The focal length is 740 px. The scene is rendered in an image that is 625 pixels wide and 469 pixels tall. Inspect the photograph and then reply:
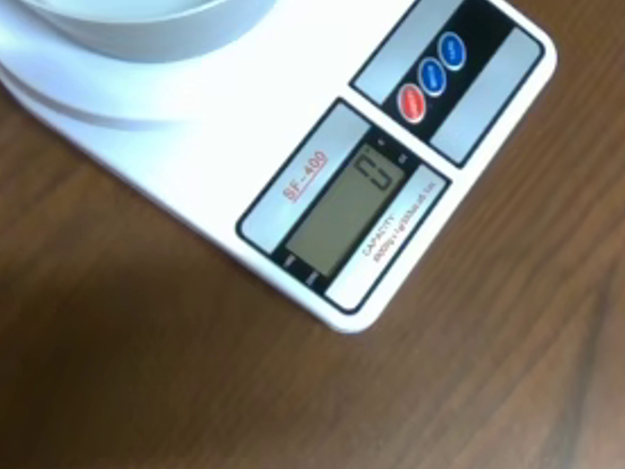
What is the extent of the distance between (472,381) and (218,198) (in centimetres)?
11.8

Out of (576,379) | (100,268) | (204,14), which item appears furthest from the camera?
(100,268)

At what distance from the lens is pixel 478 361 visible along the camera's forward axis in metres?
0.280

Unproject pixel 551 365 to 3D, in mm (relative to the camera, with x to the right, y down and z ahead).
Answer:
(94, 52, 278)

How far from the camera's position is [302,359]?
28.4 centimetres

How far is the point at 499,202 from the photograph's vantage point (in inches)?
11.78

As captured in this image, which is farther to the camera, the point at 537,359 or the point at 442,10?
the point at 442,10

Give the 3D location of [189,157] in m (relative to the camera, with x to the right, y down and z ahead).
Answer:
(-0.044, -0.028, 0.285)

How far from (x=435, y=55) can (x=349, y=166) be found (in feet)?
0.195

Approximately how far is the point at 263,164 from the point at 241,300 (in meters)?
0.053

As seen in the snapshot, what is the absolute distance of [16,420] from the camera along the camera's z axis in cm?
28.3

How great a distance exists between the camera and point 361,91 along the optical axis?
29.3cm

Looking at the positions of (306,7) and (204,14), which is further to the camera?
(306,7)

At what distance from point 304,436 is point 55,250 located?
12.0 cm

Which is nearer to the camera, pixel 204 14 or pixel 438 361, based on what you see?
pixel 204 14

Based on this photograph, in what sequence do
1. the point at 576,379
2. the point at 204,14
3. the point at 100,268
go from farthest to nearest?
the point at 100,268
the point at 576,379
the point at 204,14

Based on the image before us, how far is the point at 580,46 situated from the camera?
1.047 ft

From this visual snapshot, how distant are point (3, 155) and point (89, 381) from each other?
0.098 m

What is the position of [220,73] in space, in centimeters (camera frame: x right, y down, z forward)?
(-3.2, -5.8, 28.3)

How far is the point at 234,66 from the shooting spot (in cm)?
28.5

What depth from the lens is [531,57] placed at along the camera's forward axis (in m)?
0.301

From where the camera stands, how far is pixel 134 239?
301 millimetres
